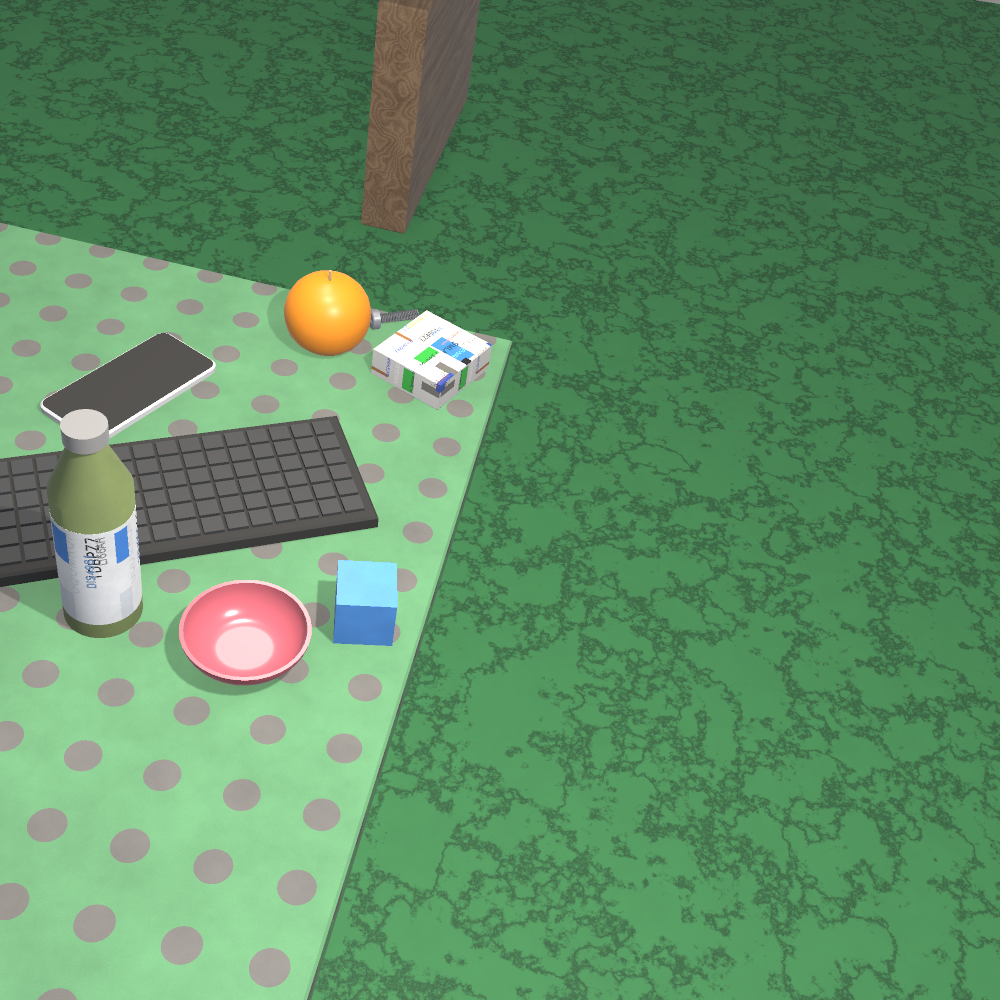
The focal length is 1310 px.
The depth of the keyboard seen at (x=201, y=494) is 3ft.
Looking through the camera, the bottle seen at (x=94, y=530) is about 3ft away.
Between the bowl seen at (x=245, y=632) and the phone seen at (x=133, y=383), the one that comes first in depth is the bowl.
